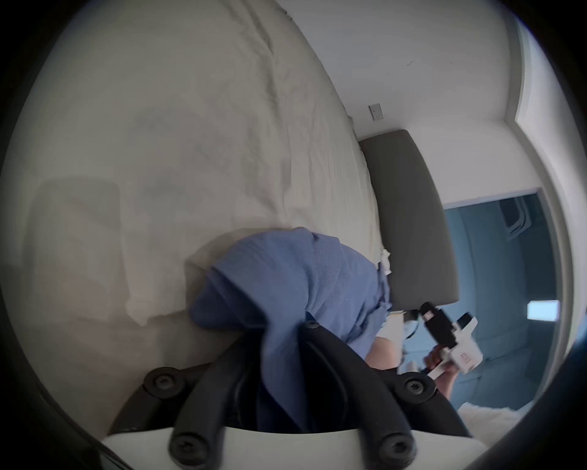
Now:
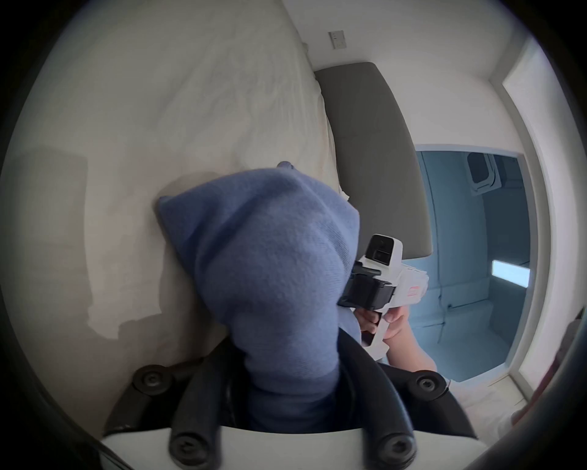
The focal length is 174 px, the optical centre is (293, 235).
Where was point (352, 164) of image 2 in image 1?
[393, 225]
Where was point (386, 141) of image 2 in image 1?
[420, 204]
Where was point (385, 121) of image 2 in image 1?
[419, 185]
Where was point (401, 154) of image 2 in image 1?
[432, 214]
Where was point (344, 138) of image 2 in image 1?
[386, 202]
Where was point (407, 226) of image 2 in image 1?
[438, 276]
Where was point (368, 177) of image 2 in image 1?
[406, 235]
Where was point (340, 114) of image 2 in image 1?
[383, 181]
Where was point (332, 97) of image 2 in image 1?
[376, 165]
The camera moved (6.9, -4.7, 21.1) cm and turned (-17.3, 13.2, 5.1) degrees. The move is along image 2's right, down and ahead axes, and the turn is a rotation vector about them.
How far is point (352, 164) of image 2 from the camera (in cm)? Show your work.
In image 1: (393, 225)
Lens distortion: too large to triangulate
Depth by eye ~ 90.4 cm
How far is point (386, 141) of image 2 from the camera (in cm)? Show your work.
In image 1: (420, 204)
Lens distortion: too large to triangulate
Depth by eye ~ 82.4 cm
